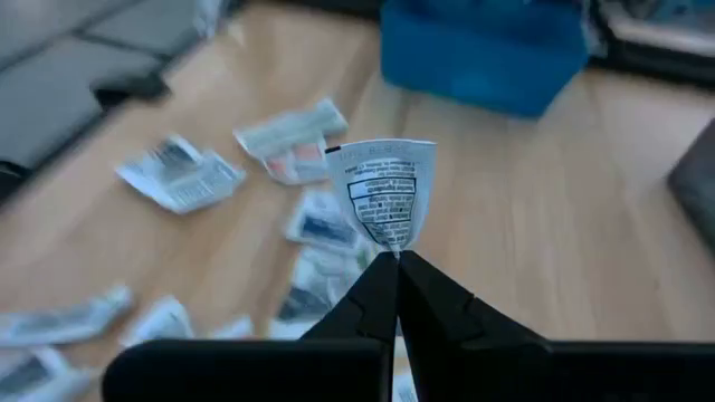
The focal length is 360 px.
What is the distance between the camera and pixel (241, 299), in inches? 8.0
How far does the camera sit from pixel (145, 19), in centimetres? 200.9
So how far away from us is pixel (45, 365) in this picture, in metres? 0.167
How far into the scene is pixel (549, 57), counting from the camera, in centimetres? 30.2
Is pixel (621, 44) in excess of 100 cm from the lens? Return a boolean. False
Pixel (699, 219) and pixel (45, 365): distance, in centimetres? 42.4
